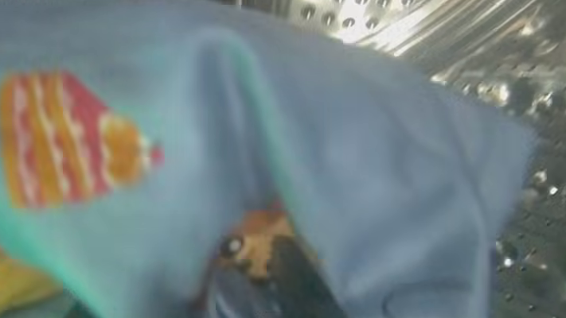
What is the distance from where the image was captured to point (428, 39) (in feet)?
1.017

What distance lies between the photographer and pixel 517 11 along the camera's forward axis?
0.952 feet

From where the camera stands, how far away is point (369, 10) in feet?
0.964

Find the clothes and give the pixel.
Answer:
(358,166)

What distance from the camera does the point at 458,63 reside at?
30.6 cm

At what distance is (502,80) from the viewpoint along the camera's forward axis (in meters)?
0.283

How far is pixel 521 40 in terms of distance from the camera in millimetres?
284
